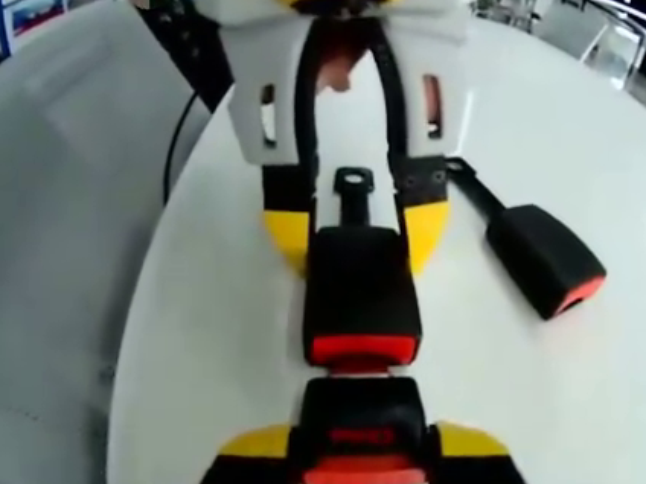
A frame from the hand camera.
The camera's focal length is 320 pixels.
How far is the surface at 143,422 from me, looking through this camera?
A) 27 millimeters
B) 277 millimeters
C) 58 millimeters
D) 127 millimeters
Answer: D)
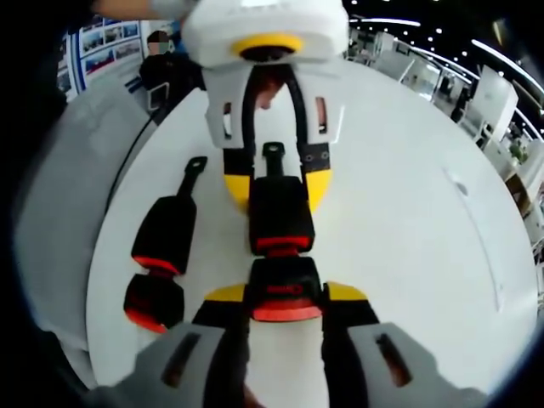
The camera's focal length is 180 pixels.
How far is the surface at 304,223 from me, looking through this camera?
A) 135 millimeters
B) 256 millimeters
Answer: A)
